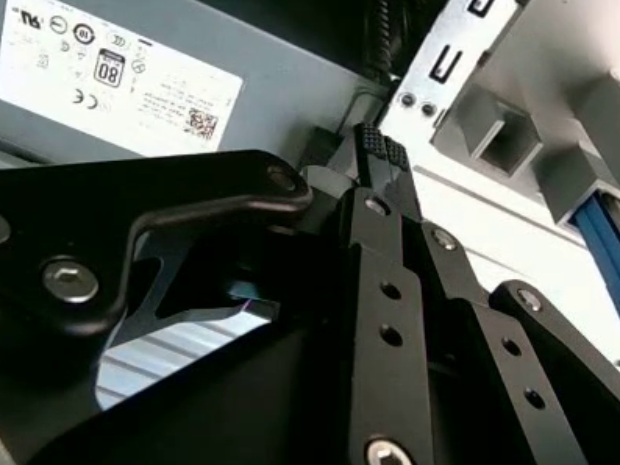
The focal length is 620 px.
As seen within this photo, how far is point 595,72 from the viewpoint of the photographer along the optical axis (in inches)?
13.52

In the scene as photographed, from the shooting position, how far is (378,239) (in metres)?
0.115

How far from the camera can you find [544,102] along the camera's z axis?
1.172 feet

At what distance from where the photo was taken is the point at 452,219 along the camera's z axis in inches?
16.40

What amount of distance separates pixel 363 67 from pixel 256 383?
15.1 cm

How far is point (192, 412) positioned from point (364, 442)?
0.063 ft

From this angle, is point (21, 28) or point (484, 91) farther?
point (484, 91)

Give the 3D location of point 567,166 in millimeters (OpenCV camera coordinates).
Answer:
(158, -41, 371)

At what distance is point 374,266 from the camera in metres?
0.098

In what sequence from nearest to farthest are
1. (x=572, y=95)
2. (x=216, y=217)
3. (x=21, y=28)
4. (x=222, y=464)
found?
1. (x=222, y=464)
2. (x=216, y=217)
3. (x=21, y=28)
4. (x=572, y=95)

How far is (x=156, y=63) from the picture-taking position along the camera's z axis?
20.4 cm

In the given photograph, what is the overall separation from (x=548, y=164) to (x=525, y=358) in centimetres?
31.7

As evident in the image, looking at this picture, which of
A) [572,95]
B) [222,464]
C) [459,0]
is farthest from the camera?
[572,95]

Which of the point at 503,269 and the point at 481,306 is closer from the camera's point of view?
the point at 481,306

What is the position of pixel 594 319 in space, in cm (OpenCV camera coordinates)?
(21.3, 6.5, 45.6)

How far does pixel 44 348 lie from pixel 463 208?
14.47 inches

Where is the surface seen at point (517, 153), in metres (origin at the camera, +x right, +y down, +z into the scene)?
(0.117, -0.044, 0.342)

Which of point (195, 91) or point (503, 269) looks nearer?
point (195, 91)

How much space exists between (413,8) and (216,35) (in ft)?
0.451

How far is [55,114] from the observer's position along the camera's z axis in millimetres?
218

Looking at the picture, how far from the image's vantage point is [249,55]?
19.9 cm

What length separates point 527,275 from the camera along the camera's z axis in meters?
0.438

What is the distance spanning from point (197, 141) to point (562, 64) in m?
0.231
